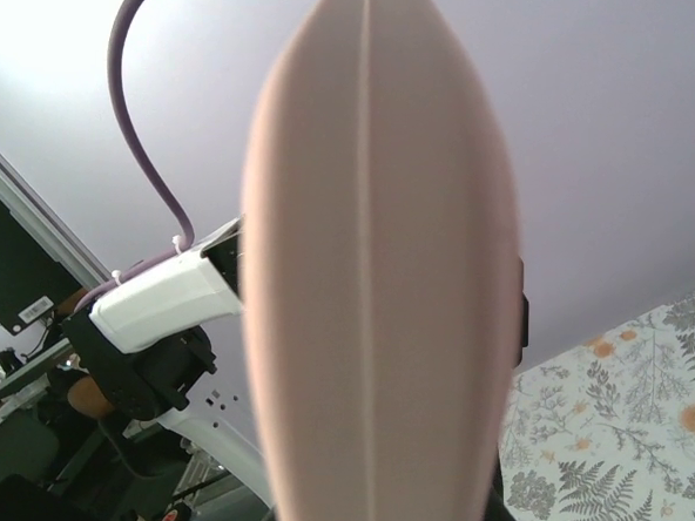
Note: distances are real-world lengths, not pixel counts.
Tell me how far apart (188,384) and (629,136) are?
0.63 meters

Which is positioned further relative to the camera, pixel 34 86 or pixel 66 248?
pixel 66 248

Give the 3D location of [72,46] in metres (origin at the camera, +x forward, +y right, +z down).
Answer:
(0.693, -0.363, -0.284)

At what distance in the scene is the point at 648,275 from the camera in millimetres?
731

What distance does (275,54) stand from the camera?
668mm

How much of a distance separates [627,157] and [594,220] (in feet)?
0.32

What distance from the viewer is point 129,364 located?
46.5cm

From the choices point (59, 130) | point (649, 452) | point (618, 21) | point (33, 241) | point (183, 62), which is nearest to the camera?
point (649, 452)

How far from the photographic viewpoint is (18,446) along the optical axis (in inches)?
70.91

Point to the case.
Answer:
[377,283]

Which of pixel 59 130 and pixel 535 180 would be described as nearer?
pixel 535 180

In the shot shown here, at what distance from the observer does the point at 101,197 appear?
30.84 inches

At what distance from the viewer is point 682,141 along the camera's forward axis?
2.136 feet

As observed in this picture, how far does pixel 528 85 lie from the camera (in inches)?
25.46

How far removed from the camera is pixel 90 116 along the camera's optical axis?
0.73m

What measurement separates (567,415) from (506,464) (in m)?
0.10

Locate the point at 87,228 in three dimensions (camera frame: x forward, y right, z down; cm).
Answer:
(80.8, -40.0, -5.0)

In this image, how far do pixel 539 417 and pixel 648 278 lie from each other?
28.1 cm
